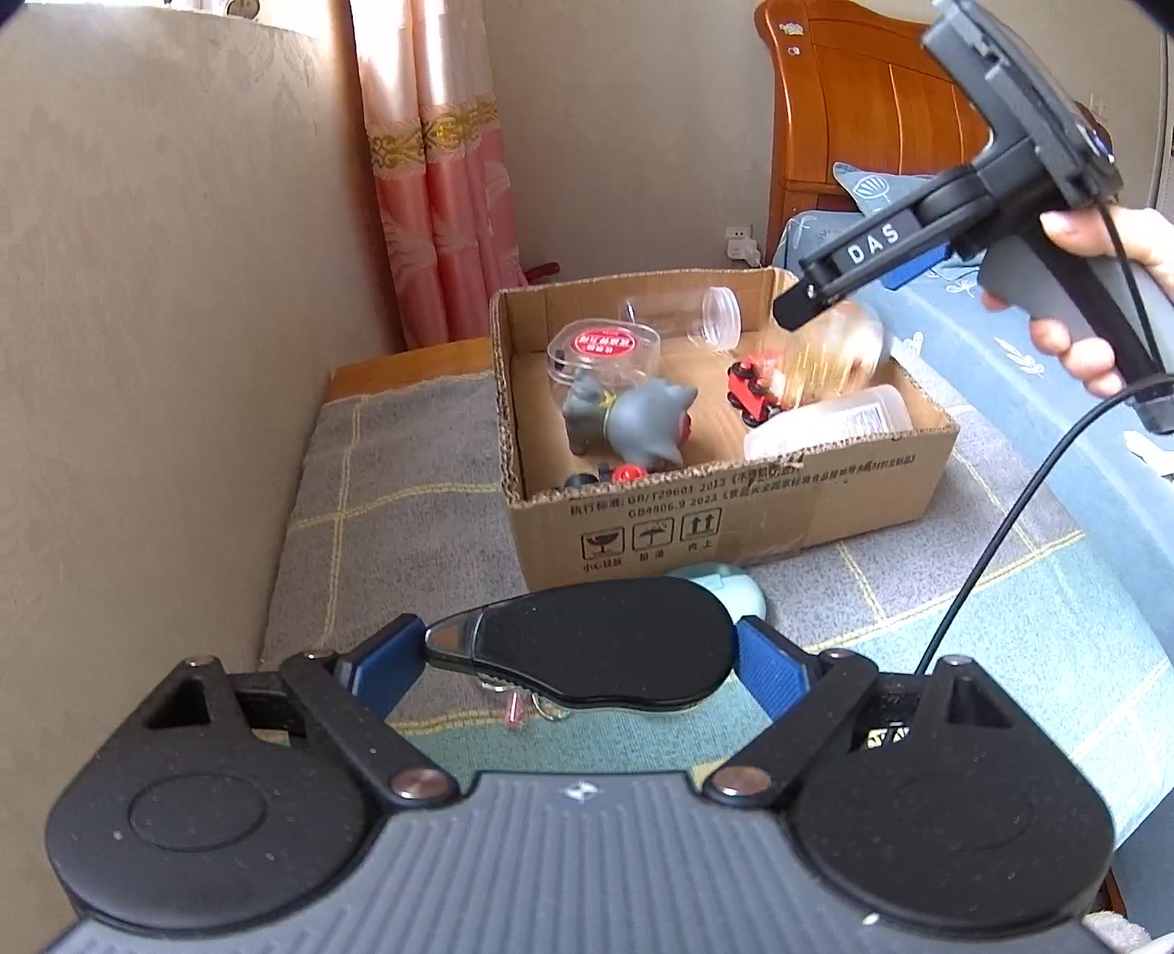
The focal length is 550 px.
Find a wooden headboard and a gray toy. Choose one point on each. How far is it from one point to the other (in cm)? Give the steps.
Wooden headboard: at (862, 97), depth ≈ 99.9 cm
Gray toy: at (646, 422), depth ≈ 30.3 cm
Offset in the image plane ≈ 120.4 cm
Depth offset = 99.9 - 30.3 = 69.6 cm
Straight-line distance = √(offset in the image plane² + depth offset²) = √(120.4² + 69.6²) = 139.1 cm
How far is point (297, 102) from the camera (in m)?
0.380
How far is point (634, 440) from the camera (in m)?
0.303
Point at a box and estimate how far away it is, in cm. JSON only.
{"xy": [727, 508], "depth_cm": 25.3}
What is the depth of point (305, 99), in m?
0.402
